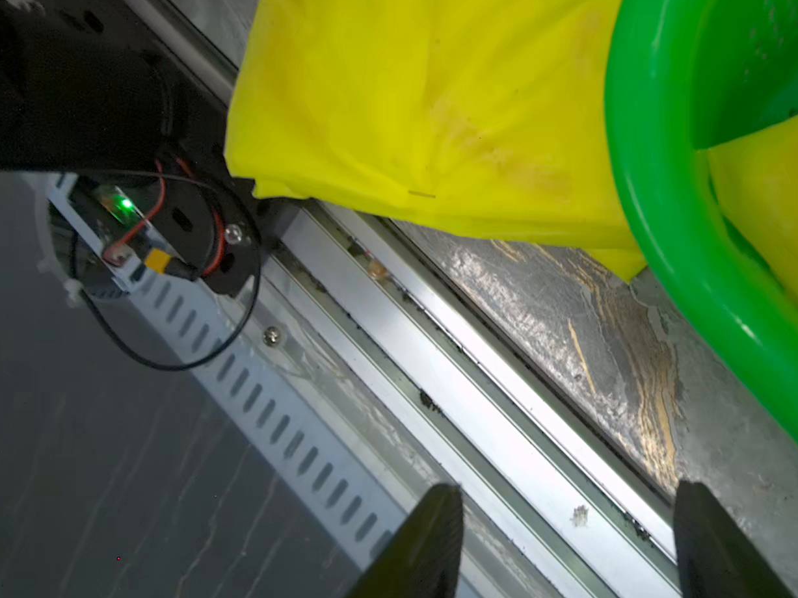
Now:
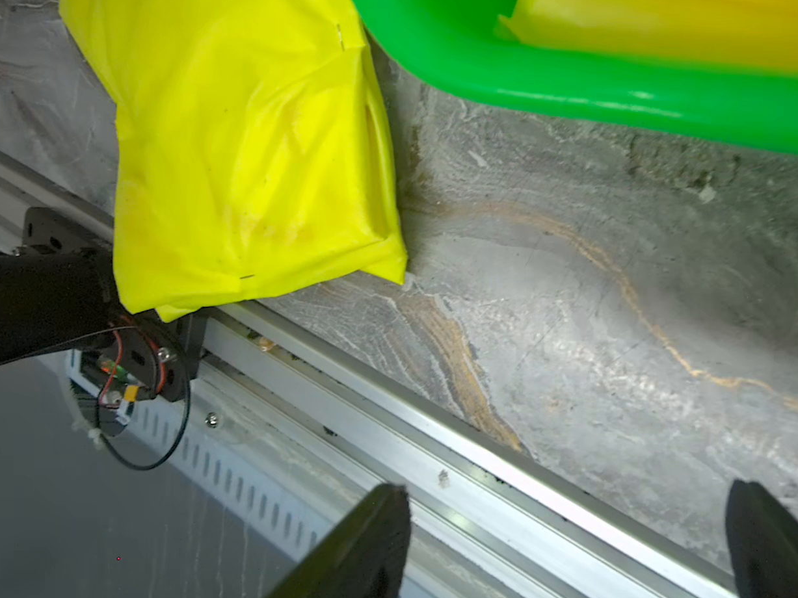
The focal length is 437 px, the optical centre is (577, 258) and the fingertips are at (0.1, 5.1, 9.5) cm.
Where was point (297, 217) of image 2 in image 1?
[550, 157]
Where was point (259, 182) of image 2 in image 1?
[508, 90]
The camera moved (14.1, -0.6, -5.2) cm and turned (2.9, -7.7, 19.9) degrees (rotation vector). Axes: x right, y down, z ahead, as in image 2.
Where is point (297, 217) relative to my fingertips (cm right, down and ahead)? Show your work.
Same point in image 1: (550, 157)
Lens distortion: small
With the camera's turn undone = (550, 157) rotated by (-2.9, 7.7, -19.9) degrees = (579, 185)
Disparity in x = 579 − 297 = 282 px
Pixels from centre = 579 − 577 = 2 px
Depth = (focal length × move right − pixels from centre × move ahead) ÷ disparity = (437 × 14.1 − 2 × (-5.2)) ÷ 282 = (6161.7 − (-10.4)) ÷ 282 = 6172.1 ÷ 282 = 21.9 cm
Right of the camera ≈ -14.0 cm
Down from the camera ≈ -1.9 cm
Offset = (right, down, depth) − fingertips = (-14.0, -1.9, 21.9) − (0.1, 5.1, 9.5) = (-14.1, -7.0, 12.4) cm
If I closed now, would that point be between the fingertips? no
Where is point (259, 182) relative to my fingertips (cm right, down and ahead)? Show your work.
Same point in image 1: (508, 90)
Lens distortion: small
With the camera's turn undone = (508, 90) rotated by (-2.9, 7.7, -19.9) degrees = (520, 140)
Disparity in x = 520 − 259 = 261 px
Pixels from centre = 520 − 577 = -57 px
Depth = (focal length × move right − pixels from centre × move ahead) ÷ disparity = (437 × 14.1 − (-57) × (-5.2)) ÷ 261 = (6161.7 − 296.4) ÷ 261 = 5865.3 ÷ 261 = 22.5 cm
Right of the camera ≈ -16.3 cm
Down from the camera ≈ -3.6 cm
Offset = (right, down, depth) − fingertips = (-16.3, -3.6, 22.5) − (0.1, 5.1, 9.5) = (-16.4, -8.7, 13.0) cm
If I closed now, would that point be between the fingertips? no
